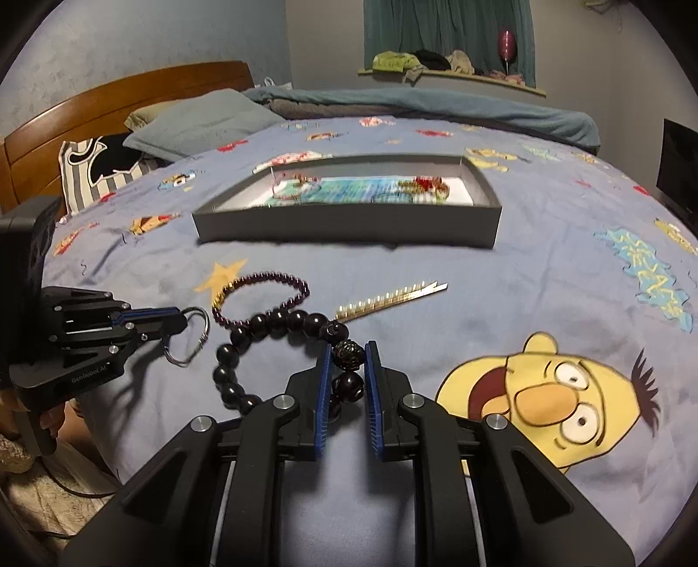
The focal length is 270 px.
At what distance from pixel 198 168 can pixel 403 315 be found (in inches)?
26.74

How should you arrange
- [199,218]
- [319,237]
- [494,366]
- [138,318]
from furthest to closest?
[199,218] > [319,237] > [138,318] > [494,366]

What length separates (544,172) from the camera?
1.254 feet

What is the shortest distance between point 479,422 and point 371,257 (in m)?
0.146

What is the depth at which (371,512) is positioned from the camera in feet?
0.273

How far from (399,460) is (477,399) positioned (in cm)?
6.6

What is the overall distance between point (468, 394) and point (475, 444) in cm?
5.6

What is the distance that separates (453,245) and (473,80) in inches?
91.85

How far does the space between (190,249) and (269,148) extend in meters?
0.527

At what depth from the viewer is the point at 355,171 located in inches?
14.23

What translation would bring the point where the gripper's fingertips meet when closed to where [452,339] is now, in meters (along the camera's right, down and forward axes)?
(0.056, -0.007, 0.005)

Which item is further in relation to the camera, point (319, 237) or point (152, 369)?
point (319, 237)

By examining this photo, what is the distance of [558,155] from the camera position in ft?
1.750

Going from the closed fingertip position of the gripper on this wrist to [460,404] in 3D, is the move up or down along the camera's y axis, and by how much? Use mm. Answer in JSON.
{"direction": "down", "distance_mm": 20}

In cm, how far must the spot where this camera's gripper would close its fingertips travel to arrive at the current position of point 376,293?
5.2

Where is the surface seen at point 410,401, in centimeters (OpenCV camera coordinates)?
(2.0, 3.7, 7.7)

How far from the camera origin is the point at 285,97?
1.140 m

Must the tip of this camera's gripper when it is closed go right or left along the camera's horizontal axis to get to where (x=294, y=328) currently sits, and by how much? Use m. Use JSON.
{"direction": "left", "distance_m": 0.030}

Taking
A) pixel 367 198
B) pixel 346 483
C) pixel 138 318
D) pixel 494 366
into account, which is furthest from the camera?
pixel 367 198

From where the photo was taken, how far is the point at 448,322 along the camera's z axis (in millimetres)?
142

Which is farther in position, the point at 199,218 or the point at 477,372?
the point at 199,218

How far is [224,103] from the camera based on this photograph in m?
0.958

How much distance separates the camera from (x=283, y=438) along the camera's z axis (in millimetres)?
65

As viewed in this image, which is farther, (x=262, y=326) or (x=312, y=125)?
(x=312, y=125)

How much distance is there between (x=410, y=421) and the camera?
7.2cm

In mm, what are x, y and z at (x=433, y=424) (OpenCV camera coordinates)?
(25, 40, 66)

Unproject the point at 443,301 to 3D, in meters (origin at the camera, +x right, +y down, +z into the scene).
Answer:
(0.057, 0.009, 0.151)
